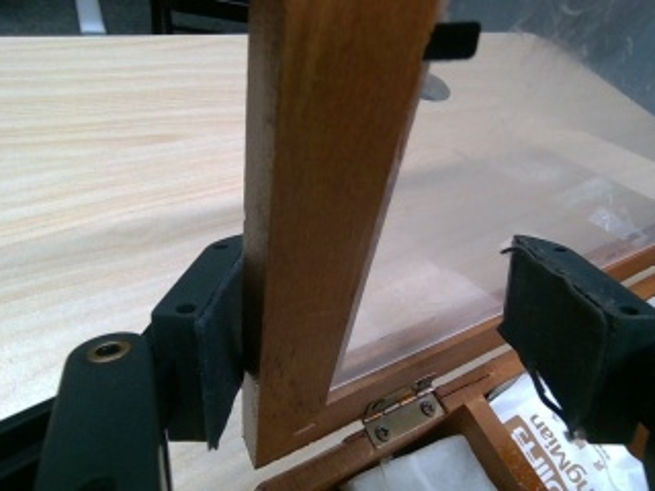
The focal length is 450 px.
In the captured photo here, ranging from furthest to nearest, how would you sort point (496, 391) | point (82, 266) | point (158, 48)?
1. point (158, 48)
2. point (82, 266)
3. point (496, 391)

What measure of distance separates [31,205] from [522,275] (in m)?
0.21

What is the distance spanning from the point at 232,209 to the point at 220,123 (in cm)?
7.2

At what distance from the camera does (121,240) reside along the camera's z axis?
0.20 m

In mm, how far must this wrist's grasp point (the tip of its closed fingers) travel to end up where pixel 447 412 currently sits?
47

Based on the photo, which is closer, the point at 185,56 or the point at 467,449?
the point at 467,449

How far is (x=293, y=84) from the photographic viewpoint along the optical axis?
1.77 inches

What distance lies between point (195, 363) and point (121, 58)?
0.946ft

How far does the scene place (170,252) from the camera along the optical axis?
204 mm

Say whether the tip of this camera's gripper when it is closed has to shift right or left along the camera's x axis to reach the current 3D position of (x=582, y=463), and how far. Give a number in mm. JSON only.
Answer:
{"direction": "right", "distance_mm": 67}

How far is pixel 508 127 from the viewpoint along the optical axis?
72 mm

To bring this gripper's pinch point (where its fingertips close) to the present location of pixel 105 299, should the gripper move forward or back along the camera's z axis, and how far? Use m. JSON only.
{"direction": "forward", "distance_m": 0.070}

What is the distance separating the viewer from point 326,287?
0.219ft

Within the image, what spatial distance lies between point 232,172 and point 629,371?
0.699ft

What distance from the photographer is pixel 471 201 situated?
80mm

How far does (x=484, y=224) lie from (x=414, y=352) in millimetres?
37

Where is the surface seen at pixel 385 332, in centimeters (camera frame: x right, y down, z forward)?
(1.2, 1.8, 9.2)

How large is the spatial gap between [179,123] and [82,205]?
79 mm

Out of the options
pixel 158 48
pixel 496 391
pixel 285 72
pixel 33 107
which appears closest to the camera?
pixel 285 72

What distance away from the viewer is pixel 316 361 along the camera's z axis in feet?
0.26

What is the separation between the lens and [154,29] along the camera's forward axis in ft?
3.13

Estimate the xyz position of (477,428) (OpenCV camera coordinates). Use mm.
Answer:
(43, 52, 124)

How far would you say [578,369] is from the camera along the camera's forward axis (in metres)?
0.07

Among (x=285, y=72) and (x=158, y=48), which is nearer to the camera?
(x=285, y=72)

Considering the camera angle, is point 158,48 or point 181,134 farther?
point 158,48

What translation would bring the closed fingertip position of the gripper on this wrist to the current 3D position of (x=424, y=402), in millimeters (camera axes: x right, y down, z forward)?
(13, 38, 14)

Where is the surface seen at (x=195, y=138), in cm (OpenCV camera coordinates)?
(-7.5, -6.2, 25.8)
